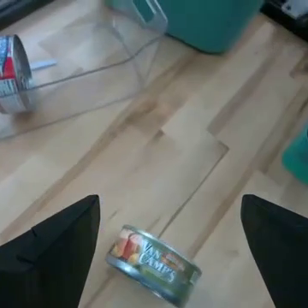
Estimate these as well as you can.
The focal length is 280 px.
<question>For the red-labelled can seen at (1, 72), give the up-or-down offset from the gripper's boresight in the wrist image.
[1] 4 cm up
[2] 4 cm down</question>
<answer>1</answer>
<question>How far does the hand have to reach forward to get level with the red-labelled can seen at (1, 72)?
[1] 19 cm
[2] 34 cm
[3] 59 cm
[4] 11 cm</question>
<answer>1</answer>
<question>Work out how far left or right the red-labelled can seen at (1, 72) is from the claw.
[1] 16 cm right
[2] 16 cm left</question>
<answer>2</answer>
